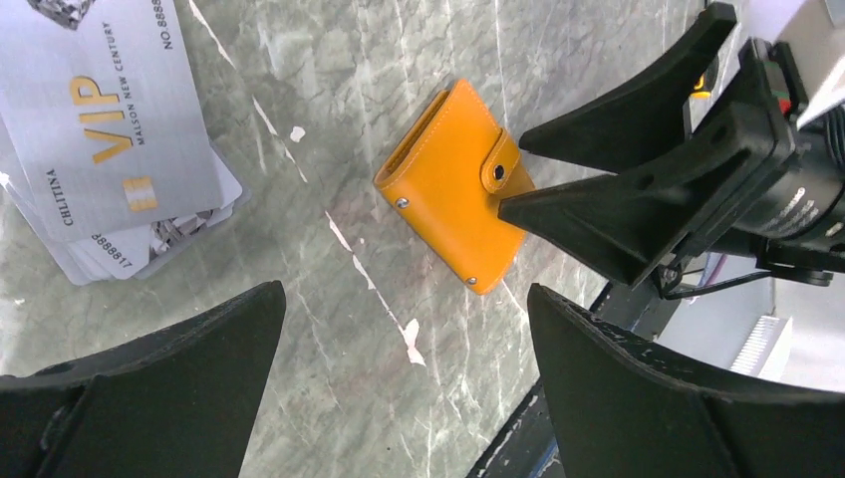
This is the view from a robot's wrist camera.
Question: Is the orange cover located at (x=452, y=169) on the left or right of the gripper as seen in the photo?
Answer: Right.

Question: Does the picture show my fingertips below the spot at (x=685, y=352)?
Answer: No.

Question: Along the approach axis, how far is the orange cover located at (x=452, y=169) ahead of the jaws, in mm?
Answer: About 95 mm.

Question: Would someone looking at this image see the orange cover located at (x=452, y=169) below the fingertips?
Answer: No.

